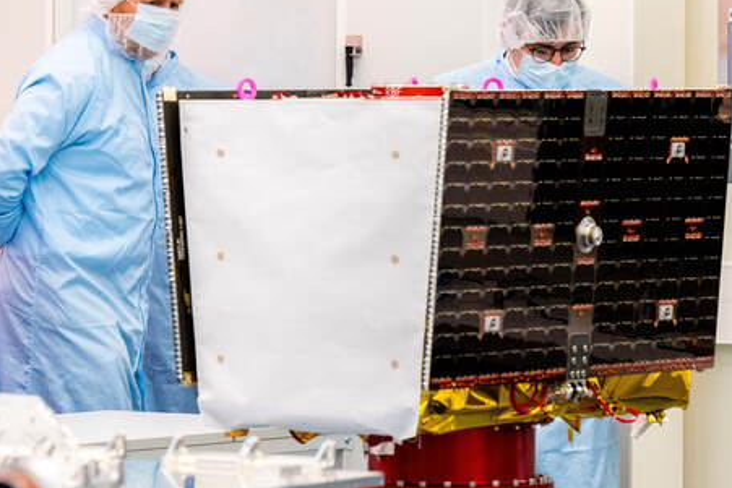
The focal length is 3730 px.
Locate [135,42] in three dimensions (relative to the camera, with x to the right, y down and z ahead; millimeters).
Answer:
(-545, -476, 8817)

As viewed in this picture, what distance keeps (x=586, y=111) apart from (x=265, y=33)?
504 centimetres

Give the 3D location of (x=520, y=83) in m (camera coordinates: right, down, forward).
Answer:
(0.37, -0.38, 8.85)

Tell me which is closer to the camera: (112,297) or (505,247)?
(505,247)

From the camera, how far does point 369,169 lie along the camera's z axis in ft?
17.1

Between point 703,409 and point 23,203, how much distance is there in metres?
1.92

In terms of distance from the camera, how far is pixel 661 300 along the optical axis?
19.3 ft

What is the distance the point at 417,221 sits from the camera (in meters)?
5.19

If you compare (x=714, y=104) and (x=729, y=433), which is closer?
(x=714, y=104)

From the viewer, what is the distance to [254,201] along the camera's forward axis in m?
5.34

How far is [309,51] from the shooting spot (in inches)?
410

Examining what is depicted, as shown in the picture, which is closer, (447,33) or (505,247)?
(505,247)

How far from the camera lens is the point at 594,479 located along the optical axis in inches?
346

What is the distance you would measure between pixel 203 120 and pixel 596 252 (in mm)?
656

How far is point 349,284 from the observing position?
5281mm

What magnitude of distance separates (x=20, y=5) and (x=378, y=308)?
538 cm

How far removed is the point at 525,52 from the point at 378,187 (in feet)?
12.1

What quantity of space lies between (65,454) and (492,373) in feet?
2.38

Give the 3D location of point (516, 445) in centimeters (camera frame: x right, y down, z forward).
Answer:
(23, 31, 578)

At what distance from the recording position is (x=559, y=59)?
8.83 m

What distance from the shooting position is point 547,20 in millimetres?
8746
